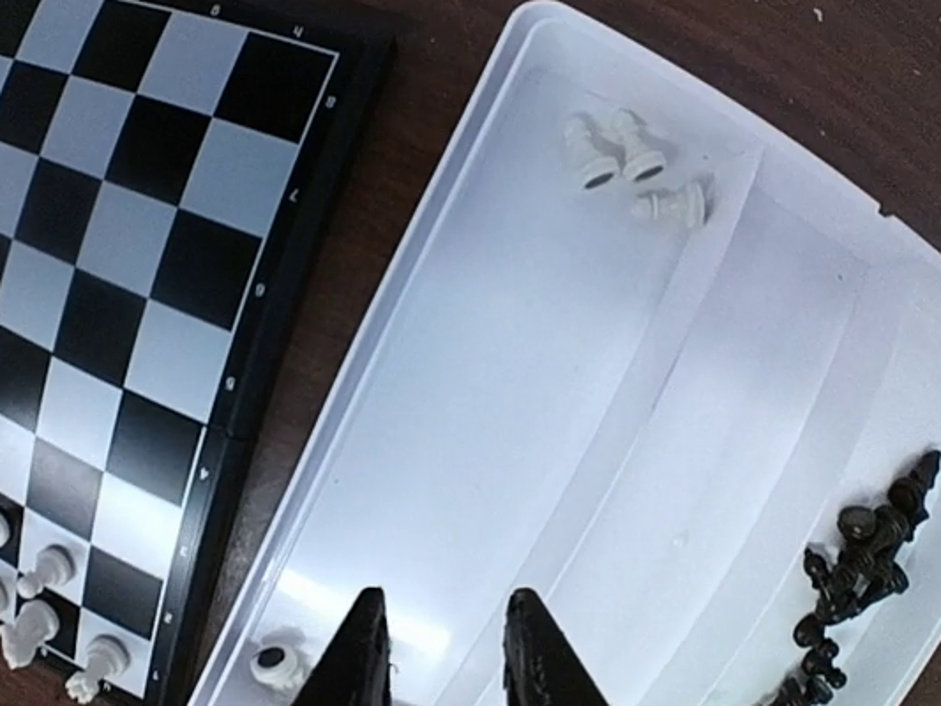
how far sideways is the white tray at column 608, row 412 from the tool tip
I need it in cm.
I'd say 5.6 cm to the right.
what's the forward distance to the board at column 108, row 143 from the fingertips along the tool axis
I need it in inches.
4.8 in from the fingertips.
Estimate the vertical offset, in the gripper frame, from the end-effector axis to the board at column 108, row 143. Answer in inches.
In the end effector's frame, the vertical correction needed to align with the board at column 108, row 143 is 2.5 in up.
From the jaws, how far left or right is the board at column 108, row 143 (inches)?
Just about 4.5 in to the left.
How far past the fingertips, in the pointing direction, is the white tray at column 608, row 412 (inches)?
4.0 in or so.
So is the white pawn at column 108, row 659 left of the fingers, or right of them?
From what I can see, left.
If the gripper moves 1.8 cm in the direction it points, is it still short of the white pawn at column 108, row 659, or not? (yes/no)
yes
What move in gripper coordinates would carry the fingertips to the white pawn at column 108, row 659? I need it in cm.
It's 12.9 cm to the left, 11.2 cm down and 4.4 cm forward in the gripper's frame.
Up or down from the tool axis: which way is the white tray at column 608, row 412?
Move the gripper down.
